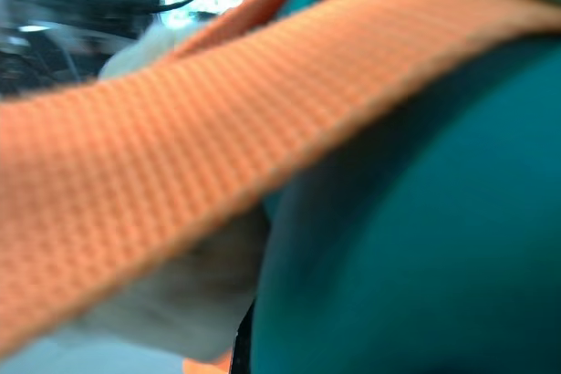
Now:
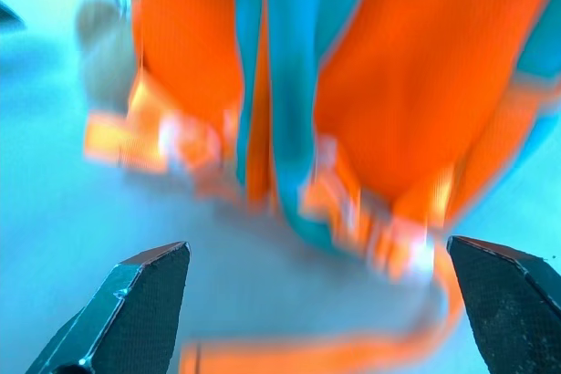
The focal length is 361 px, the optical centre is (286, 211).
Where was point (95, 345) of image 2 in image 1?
on the gripper
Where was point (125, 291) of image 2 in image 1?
on the gripper
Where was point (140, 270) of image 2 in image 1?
on the gripper
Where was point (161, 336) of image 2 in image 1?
on the gripper
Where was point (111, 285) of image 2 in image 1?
on the gripper
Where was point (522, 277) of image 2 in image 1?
on the gripper
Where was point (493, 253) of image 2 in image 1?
on the gripper
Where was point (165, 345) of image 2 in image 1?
on the gripper
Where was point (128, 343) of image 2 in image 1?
on the gripper
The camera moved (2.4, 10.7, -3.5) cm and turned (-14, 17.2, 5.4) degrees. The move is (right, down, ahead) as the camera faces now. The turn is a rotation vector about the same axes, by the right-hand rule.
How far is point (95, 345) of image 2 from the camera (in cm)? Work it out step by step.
Same point in image 1: it moves with the camera, so can't triangulate
Estimated depth ~ 6.0 cm
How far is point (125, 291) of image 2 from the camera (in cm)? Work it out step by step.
Same point in image 1: it moves with the camera, so can't triangulate
Estimated depth ~ 7.0 cm
